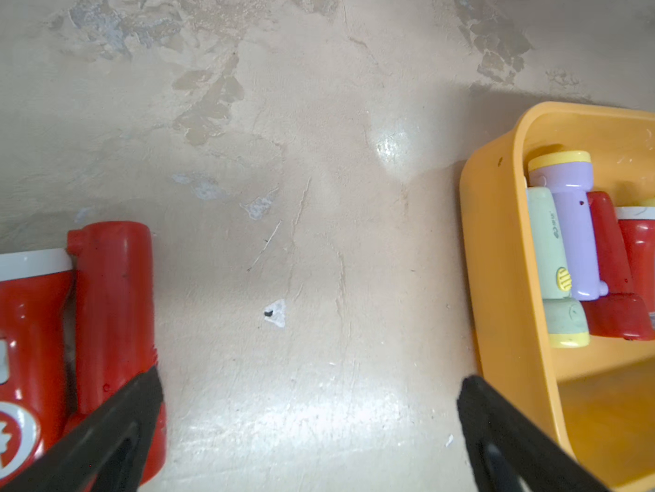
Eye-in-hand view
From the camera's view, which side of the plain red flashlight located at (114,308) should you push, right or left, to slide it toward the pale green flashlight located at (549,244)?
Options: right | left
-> left
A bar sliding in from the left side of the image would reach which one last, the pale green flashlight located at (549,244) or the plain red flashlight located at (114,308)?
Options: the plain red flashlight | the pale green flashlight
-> the pale green flashlight
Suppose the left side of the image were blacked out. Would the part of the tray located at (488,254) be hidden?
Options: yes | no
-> no
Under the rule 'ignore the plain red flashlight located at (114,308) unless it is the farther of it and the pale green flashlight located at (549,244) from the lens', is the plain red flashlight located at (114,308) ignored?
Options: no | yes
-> yes
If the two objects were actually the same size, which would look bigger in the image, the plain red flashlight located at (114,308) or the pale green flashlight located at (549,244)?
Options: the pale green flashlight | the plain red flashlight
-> the plain red flashlight
